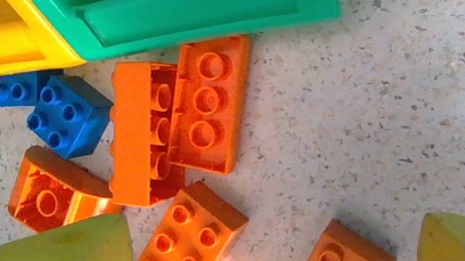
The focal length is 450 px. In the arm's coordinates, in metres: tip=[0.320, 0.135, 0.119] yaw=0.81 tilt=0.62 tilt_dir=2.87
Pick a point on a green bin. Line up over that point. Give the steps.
Green bin: at (198, 10)
Spot straight below the gripper: (352, 169)
Error right in the image ~ -0.054 m
Error up in the image ~ 0.066 m
Image right, in the arm's axes = (cos(yaw), sin(yaw)) = (cos(0.81), sin(0.81)) = (0.689, 0.724)
Image up, in the arm's axes = (-sin(yaw), cos(yaw)) = (-0.724, 0.689)
Move = error right * image right + error up * image up = -0.054 * (0.689, 0.724) + 0.066 * (-0.724, 0.689) = (-0.085, 0.006) m
Goal = tip + move = (0.320, 0.135) + (-0.085, 0.006) = (0.235, 0.141) m
Length of the move = sqrt((-0.085)**2 + 0.006**2) = 0.085 m
Lined up already (within 0.02 m)? 0.085 >= 0.02, so no
